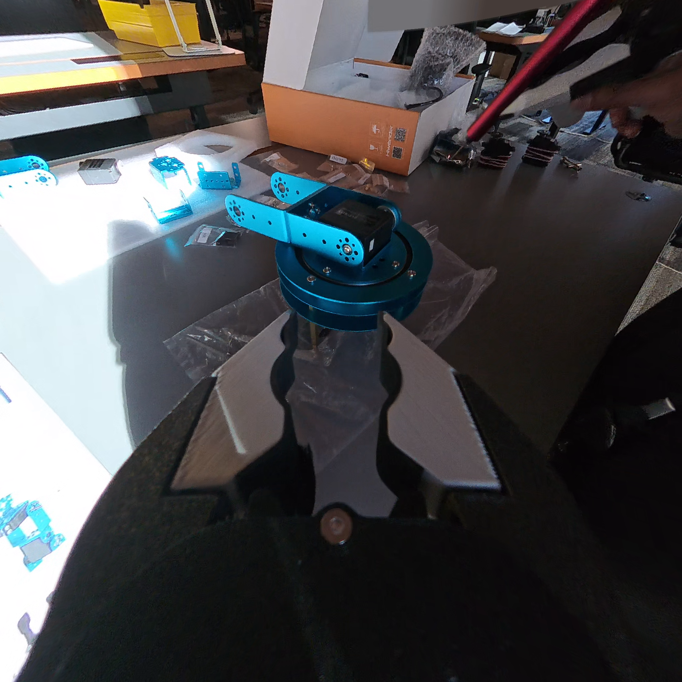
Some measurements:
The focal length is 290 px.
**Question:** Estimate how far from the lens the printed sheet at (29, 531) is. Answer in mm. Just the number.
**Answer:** 164

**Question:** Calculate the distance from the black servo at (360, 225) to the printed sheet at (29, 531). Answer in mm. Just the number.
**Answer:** 269

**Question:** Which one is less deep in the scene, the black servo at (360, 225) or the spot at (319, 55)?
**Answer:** black servo at (360, 225)

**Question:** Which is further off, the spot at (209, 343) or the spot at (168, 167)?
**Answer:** spot at (168, 167)

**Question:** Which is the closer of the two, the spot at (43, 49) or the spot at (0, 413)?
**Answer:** spot at (0, 413)

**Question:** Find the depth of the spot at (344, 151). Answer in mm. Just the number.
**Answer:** 494

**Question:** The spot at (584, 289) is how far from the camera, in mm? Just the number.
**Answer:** 317

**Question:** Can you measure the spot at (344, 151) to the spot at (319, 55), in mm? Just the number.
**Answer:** 239

